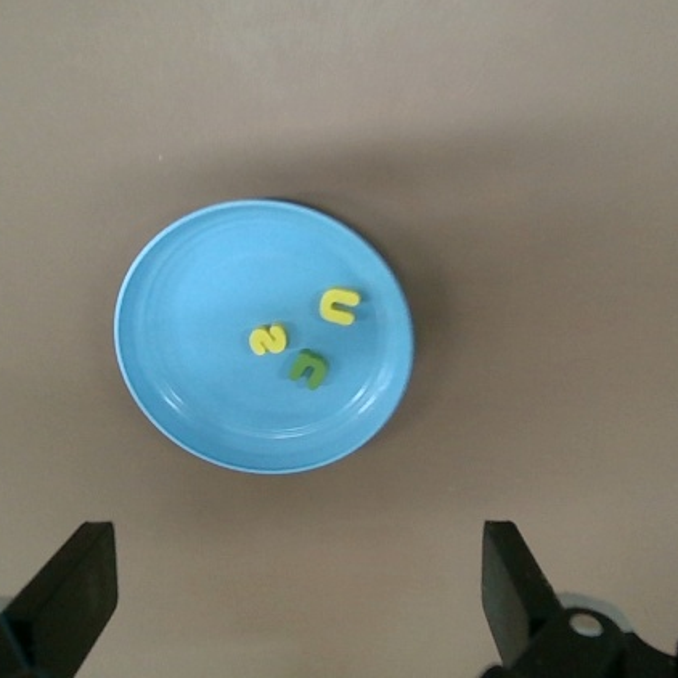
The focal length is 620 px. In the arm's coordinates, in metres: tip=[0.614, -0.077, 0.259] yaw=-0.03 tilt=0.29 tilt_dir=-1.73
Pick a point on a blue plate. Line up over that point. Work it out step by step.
Blue plate: at (241, 267)
Spot straight below the gripper: (339, 249)
Offset right in the picture ≈ -0.066 m
Offset up in the picture ≈ -0.013 m
Picture right, in the arm's axes = (cos(yaw), sin(yaw)) = (cos(-0.03), sin(-0.03)) = (1.000, -0.030)
Picture up, in the arm's axes = (-sin(yaw), cos(yaw)) = (0.030, 1.000)
Move = offset right × picture right + offset up × picture up = -0.066 × (1.000, -0.030) + (-0.013) × (0.030, 1.000) = (-0.066, -0.011) m
New position = tip + move = (0.614, -0.077) + (-0.066, -0.011) = (0.548, -0.088) m
Distance to move = √((-0.066)² + (-0.011)²) = 0.067 m
Already lined up (within 0.02 m)? 0.067 ≥ 0.02, so no
